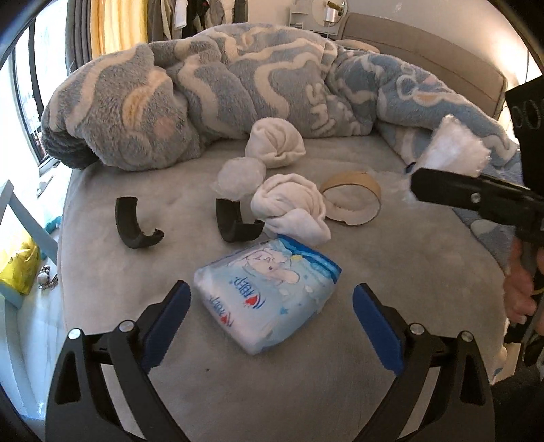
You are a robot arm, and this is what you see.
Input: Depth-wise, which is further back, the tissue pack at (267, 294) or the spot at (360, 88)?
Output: spot at (360, 88)
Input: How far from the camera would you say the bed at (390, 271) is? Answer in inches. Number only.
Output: 5.4
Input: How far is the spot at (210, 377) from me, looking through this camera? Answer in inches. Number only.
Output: 3.3
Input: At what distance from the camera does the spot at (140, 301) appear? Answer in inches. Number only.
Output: 4.3
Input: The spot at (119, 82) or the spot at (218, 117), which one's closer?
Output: spot at (119, 82)
